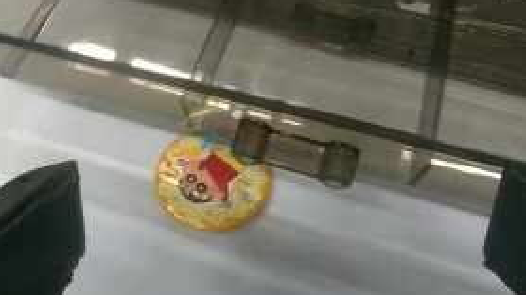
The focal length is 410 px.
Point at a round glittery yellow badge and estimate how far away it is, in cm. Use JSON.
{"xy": [212, 190], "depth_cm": 15.3}
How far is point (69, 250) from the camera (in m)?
0.08
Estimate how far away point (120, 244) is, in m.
0.15
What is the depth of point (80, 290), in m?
0.14
